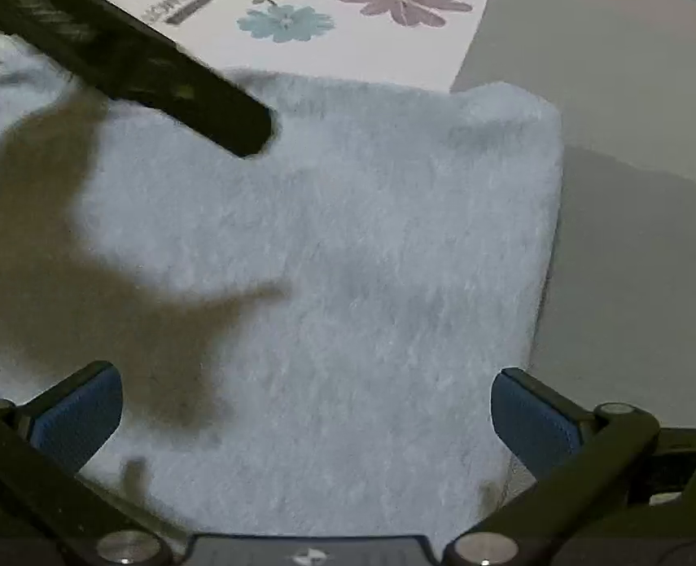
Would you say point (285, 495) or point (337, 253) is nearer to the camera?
point (285, 495)

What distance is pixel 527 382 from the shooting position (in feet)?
0.418

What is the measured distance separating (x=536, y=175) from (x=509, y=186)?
0.018 meters

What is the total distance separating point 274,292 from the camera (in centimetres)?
21.4

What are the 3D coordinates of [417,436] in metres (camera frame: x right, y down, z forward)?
(0.022, 0.048, 0.186)

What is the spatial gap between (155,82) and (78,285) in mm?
95

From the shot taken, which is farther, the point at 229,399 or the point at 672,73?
the point at 672,73

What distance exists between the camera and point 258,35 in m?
0.400

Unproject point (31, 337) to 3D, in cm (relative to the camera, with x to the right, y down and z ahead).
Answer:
(-11.1, 2.1, 19.2)

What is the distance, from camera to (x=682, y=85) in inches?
15.39

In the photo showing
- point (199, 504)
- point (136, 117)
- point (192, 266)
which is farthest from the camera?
point (136, 117)

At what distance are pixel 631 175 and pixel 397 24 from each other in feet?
0.702

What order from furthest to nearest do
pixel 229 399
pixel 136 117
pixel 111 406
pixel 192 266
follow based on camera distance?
pixel 136 117, pixel 192 266, pixel 229 399, pixel 111 406

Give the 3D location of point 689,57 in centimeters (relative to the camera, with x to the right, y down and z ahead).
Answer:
(29.3, -18.3, 42.8)

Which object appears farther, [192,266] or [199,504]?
[192,266]

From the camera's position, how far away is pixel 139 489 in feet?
0.542

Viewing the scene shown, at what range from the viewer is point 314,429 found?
18.3 cm

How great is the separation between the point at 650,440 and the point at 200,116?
137mm

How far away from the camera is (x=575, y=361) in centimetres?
22.8

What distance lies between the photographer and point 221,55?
0.379 m

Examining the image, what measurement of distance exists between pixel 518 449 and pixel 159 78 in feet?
0.410

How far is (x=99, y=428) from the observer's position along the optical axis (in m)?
0.115

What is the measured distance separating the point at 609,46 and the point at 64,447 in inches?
18.46
